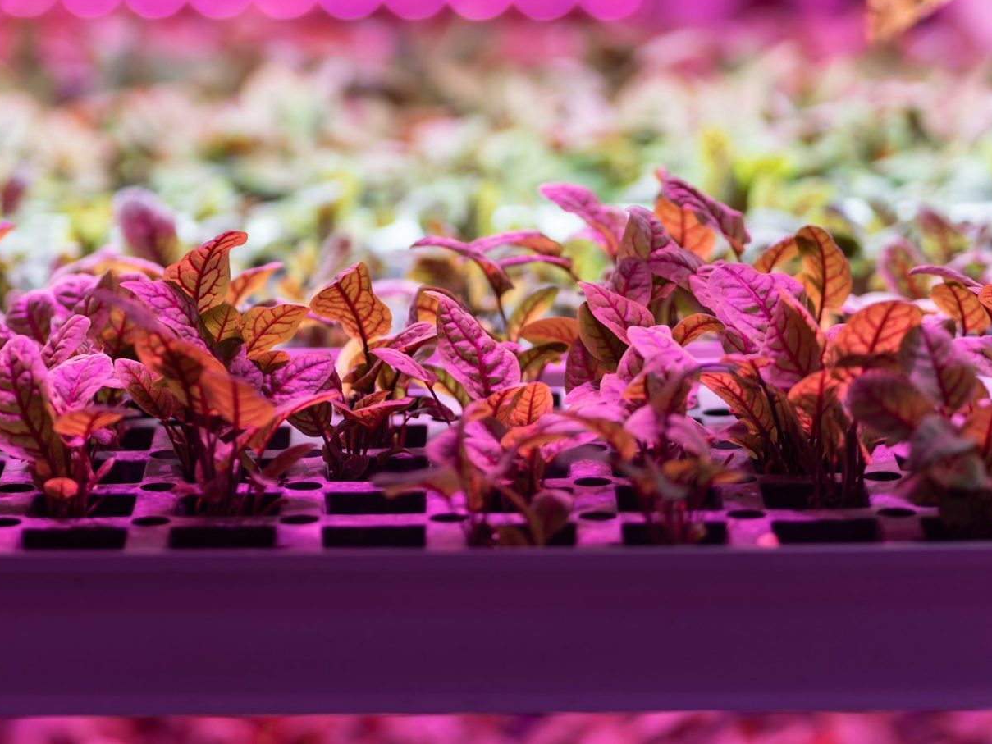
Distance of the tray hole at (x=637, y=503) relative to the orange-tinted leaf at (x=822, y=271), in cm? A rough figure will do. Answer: 12cm
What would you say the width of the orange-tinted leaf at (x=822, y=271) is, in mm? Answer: 19mm
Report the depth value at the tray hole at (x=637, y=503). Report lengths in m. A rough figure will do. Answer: 0.84m
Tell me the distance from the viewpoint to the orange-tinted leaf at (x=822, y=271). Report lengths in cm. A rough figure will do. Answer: 89cm
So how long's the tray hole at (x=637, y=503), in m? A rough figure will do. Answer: 0.04m
